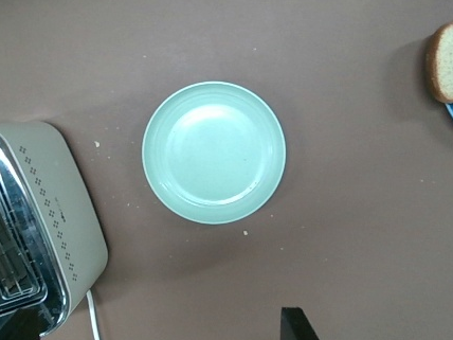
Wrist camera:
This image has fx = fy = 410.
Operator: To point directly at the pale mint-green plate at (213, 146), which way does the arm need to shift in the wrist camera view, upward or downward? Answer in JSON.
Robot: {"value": "up"}
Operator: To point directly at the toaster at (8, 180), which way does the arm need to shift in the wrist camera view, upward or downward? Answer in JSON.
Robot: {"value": "up"}
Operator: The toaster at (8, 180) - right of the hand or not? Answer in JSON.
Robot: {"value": false}
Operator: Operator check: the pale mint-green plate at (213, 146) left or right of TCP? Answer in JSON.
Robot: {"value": "right"}
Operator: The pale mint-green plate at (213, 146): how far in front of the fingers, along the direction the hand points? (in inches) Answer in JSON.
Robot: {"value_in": 17}
